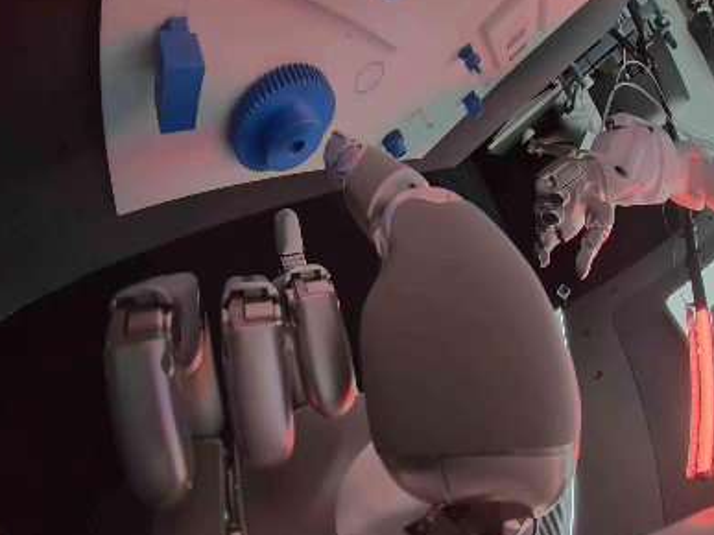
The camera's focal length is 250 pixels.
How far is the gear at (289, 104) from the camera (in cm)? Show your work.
Physical size ≈ 5.6 cm
Edges: (250, 168), (314, 66)
Size in the image = sqrt((314 - 250)^2 + (168 - 66)^2) = 120 px
Distance from the camera = focal length * physical size / size in the image = 250 * 5.6 / 120 = 11.7 cm
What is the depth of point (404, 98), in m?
0.196
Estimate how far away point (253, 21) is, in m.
0.074
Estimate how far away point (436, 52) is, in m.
0.160
